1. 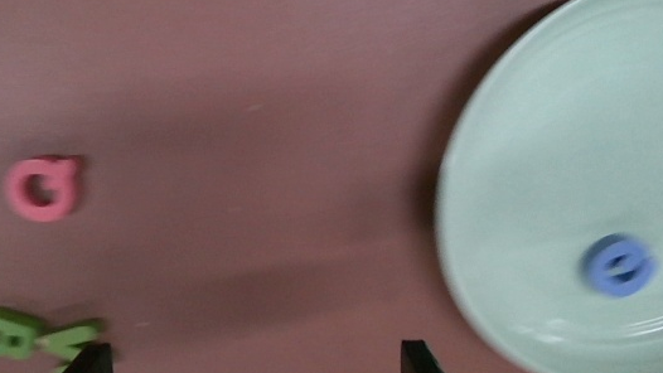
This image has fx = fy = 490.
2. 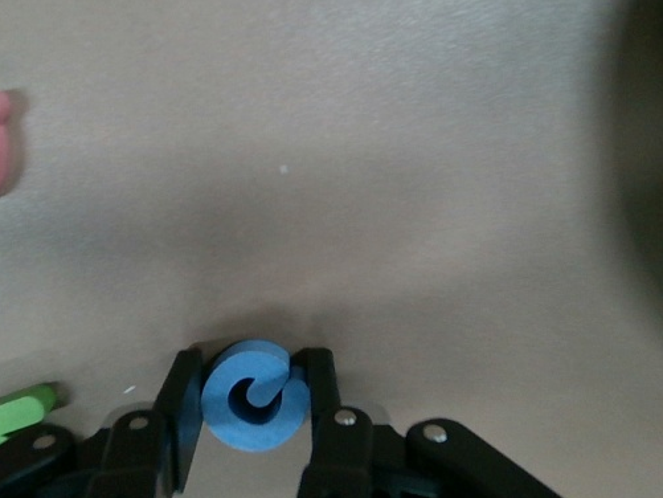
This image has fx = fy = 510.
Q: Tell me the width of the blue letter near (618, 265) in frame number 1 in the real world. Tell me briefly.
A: Maybe 33 mm.
